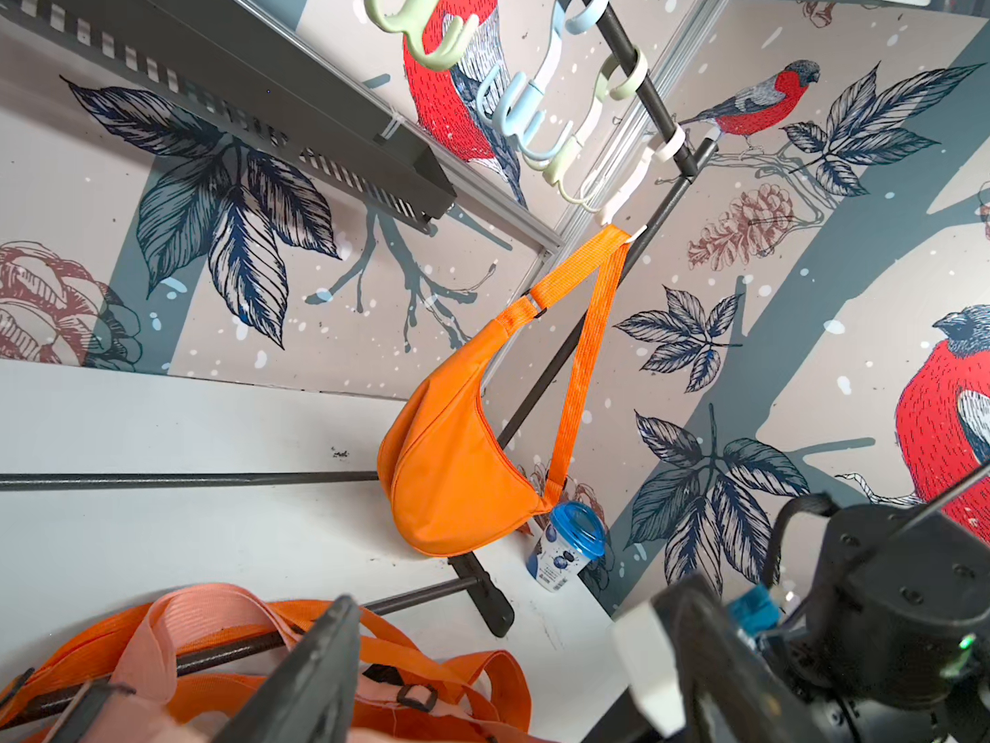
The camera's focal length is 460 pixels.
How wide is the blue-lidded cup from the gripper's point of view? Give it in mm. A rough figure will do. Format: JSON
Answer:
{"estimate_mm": 78}
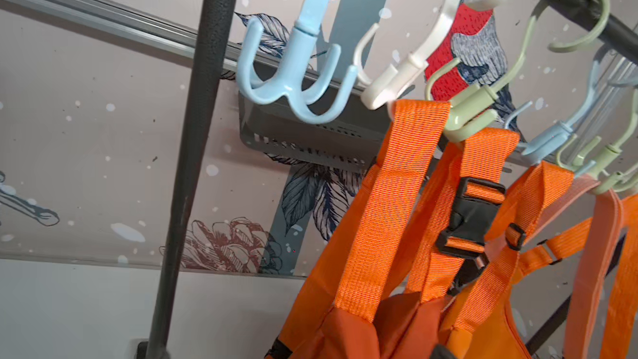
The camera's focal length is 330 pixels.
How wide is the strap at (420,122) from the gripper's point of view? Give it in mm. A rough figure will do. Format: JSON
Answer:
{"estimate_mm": 35}
